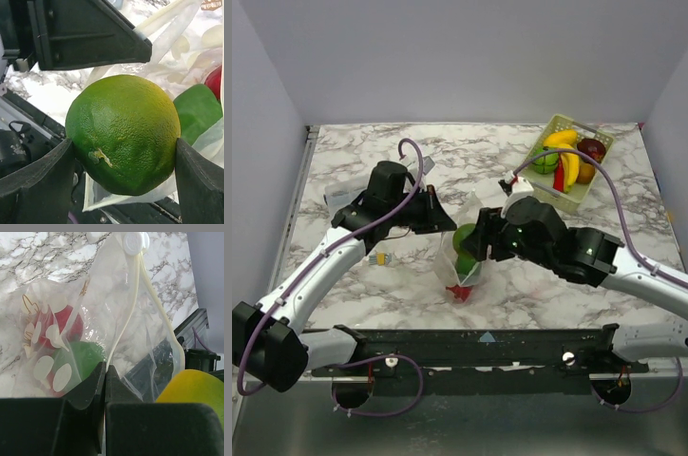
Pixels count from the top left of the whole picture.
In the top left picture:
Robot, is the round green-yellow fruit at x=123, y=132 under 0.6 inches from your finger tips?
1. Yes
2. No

2

